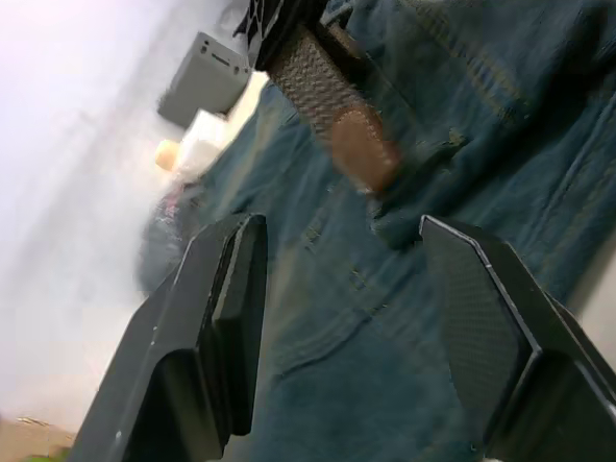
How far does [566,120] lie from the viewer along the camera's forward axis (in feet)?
0.433

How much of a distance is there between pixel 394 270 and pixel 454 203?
0.038 m

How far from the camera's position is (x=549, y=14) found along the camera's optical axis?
14.5 cm

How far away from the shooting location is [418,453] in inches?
5.15

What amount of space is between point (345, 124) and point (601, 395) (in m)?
0.160

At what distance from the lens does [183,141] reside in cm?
71.1

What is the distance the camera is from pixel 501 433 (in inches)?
2.57

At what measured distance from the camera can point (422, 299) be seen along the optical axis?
161 millimetres

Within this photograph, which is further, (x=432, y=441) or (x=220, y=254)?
(x=432, y=441)

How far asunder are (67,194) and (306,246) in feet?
1.862

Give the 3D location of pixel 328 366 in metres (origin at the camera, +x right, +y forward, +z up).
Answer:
(0.009, 0.179, -0.059)

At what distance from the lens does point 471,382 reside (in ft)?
0.240

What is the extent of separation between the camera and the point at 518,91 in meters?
0.146

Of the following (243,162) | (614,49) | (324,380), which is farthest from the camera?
(243,162)

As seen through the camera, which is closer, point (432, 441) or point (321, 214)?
point (432, 441)

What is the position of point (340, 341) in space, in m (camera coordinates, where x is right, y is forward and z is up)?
(0.014, 0.180, -0.048)

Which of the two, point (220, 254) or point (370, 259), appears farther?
point (370, 259)

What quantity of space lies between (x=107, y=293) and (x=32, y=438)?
0.778 feet

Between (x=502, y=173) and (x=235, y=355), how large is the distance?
12.6cm

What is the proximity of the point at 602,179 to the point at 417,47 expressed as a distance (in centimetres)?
13.5

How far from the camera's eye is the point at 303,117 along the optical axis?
21.0 cm

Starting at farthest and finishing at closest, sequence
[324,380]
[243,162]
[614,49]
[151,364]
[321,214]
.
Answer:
1. [243,162]
2. [321,214]
3. [324,380]
4. [614,49]
5. [151,364]

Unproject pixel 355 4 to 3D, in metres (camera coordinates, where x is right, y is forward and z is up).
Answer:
(0.035, 0.297, 0.168)
